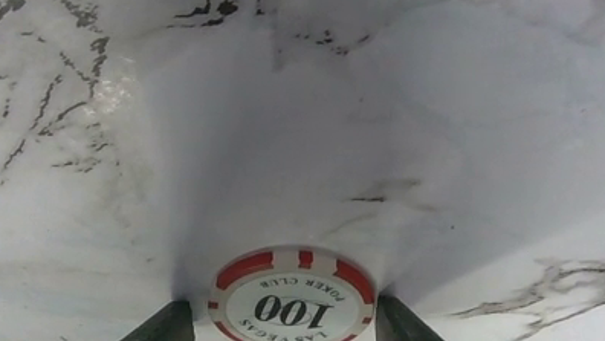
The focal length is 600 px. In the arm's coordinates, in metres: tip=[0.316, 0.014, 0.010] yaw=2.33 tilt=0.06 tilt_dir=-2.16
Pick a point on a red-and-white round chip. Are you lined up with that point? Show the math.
Red-and-white round chip: pixel (278, 300)
Going straight down, the gripper lands at: (283, 310)
Error right in the image ≈ -0.002 m
Error up in the image ≈ 0.007 m
Image right, in the arm's axes = (cos(yaw), sin(yaw)) = (cos(2.33), sin(2.33)) = (-0.688, 0.725)
Image up, in the arm's axes = (-sin(yaw), cos(yaw)) = (-0.725, -0.688)
Move = error right · image right + error up · image up = -0.002 · (-0.688, 0.725) + 0.007 · (-0.725, -0.688) = (-0.004, -0.006) m
Target = tip + move = (0.316, 0.014) + (-0.004, -0.006) = (0.312, 0.008) m
Length of the move = √((-0.004)² + (-0.006)²) = 0.007 m
Lined up (within 0.02 m)? 0.007 < 0.02, so yes
